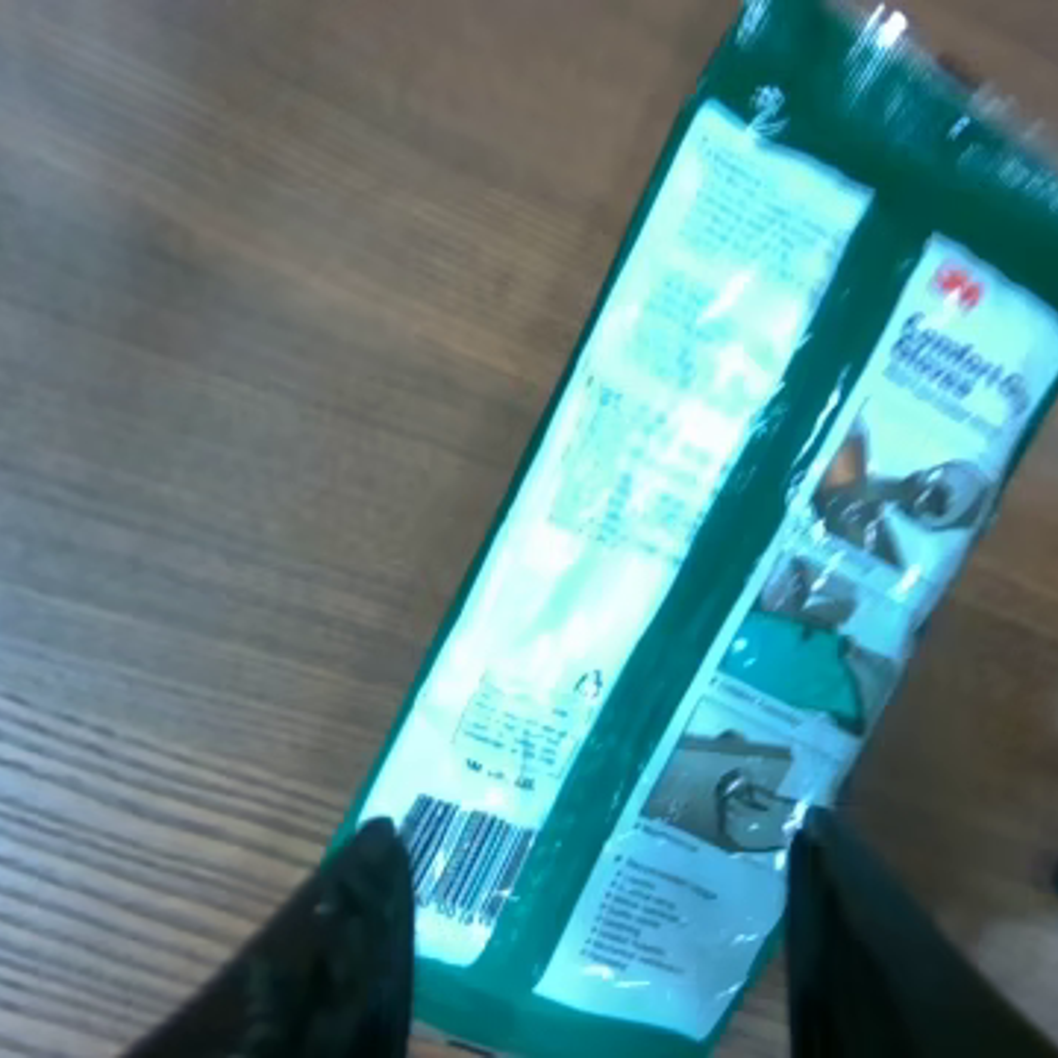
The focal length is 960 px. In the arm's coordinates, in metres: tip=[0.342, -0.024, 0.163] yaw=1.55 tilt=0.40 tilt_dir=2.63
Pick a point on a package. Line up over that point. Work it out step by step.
Package: at (859, 277)
Going straight down, the gripper lands at: (480, 596)
Gap right in the picture ≈ 0.102 m
Gap up in the picture ≈ 0.086 m
Picture right, in the arm's axes = (cos(yaw), sin(yaw)) = (cos(1.55), sin(1.55)) = (0.021, 1.000)
Picture up, in the arm's axes = (-sin(yaw), cos(yaw)) = (-1.000, 0.021)
Move = gap right × picture right + gap up × picture up = 0.102 × (0.021, 1.000) + 0.086 × (-1.000, 0.021) = (-0.084, 0.104) m
Target = tip + move = (0.342, -0.024) + (-0.084, 0.104) = (0.258, 0.080) m
Distance to move = √((-0.084)² + 0.104²) = 0.134 m
Already lined up (within 0.02 m)? 0.134 ≥ 0.02, so no
